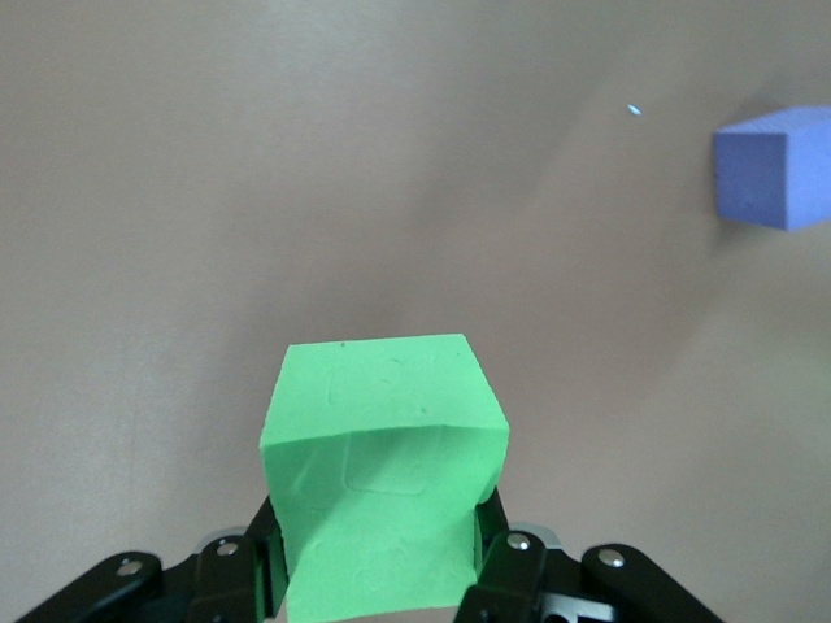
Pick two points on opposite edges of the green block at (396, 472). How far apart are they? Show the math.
Actual size ~ 5.8 cm
Edge pixels: (269, 488), (502, 459)
Size in pixels = sqrt((502 - 269)**2 + (488 - 459)**2) = 235 px
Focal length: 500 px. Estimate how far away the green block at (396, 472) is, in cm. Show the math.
Distance from the camera = focal length * actual size / size in pixels = 500 * 5.8 / 235 = 12.3 cm
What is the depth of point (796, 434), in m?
0.434
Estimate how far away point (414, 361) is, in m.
0.154
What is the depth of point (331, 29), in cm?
27.6
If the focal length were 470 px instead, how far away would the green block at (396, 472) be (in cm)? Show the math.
Distance from the camera = focal length * actual size / size in pixels = 470 * 5.8 / 235 = 11.6 cm
